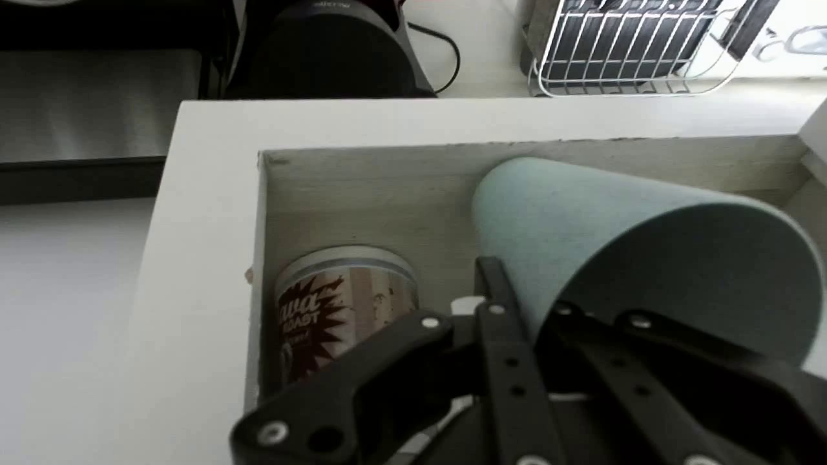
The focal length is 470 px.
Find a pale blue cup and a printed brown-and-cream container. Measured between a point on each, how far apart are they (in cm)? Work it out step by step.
Pale blue cup: pixel (548, 212), depth ≈ 15.7 cm
Printed brown-and-cream container: pixel (346, 310), depth ≈ 25.3 cm
Offset in the image plane ≈ 9.4 cm
Depth offset = 25.3 - 15.7 = 9.6 cm
Total distance = sqrt(offset in the image plane^2 + depth offset^2) = sqrt(9.4^2 + 9.6^2) = 13.4 cm
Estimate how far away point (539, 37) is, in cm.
67.5
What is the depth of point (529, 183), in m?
0.19
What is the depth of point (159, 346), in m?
0.15
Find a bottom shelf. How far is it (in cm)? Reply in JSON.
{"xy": [387, 207], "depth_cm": 25.9}
